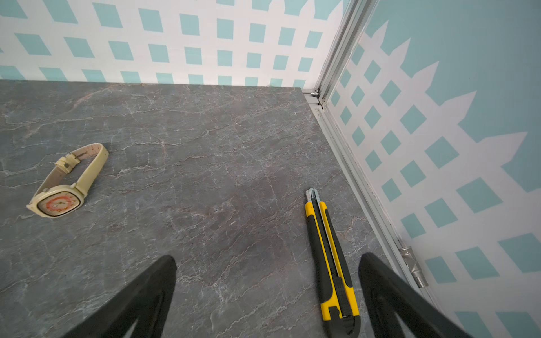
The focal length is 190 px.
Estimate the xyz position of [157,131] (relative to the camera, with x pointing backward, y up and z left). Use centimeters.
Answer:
(-30.8, 5.0, 17.7)

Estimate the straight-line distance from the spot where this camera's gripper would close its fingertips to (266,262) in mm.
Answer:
144

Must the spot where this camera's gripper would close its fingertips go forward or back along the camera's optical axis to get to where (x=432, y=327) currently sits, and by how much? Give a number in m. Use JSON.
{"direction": "back", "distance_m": 0.036}

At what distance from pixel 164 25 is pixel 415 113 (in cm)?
43.3

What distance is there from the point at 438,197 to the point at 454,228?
0.129 ft

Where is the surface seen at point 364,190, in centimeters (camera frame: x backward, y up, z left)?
(-34.5, -4.4, -17.9)

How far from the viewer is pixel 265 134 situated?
35.4cm

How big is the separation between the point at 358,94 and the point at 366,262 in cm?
37.5

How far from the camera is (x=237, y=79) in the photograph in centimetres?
43.0

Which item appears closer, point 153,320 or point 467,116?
point 153,320

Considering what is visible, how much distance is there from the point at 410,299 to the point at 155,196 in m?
0.266

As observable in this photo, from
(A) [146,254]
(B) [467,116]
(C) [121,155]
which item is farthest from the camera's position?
(C) [121,155]

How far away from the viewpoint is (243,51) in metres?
0.389

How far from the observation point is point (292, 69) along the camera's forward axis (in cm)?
44.2

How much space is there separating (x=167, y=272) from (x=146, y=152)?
9.46 inches

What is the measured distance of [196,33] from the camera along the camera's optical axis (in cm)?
34.8

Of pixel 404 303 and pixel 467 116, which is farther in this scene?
pixel 467 116

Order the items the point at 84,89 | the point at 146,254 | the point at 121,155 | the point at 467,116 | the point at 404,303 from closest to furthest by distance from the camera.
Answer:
the point at 404,303, the point at 146,254, the point at 467,116, the point at 121,155, the point at 84,89

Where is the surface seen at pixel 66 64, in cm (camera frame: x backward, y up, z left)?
(-33.6, 16.7, 35.6)

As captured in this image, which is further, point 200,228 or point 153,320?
point 200,228

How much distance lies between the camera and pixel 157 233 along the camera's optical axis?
0.729ft

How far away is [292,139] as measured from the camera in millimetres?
359

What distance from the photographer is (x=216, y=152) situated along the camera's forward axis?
308 millimetres

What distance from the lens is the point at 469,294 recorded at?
9.43 inches

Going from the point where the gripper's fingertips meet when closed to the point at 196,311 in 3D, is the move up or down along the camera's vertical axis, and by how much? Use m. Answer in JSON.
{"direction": "down", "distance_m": 0.086}

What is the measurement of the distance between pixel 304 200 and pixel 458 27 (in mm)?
278

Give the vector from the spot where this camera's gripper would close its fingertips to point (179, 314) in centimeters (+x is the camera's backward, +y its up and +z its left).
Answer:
(-9.0, -8.6, 8.5)
